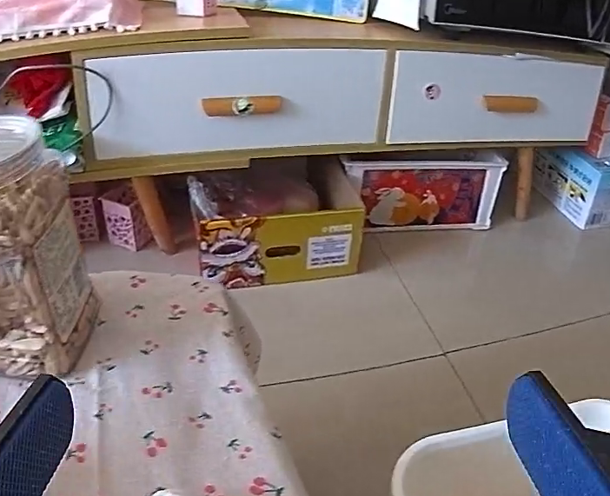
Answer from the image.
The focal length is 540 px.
the low cabinet at 250,100 depth (from camera) - 31.7 inches.
the low cabinet at 250,100 → the white bin at 476,482 length - 24.8 inches.
the spot at 139,318 distance from the spot at 53,131 - 21.8 inches.
farther one between the spot at 381,338 and the white bin at 476,482 - The spot at 381,338.
the spot at 142,89 camera distance - 29.7 inches.
the spot at 321,138 observed depth - 34.5 inches.
shallower of the spot at 103,250 and the spot at 139,318 - The spot at 139,318.
viewer distance to the spot at 53,131 - 30.7 inches.
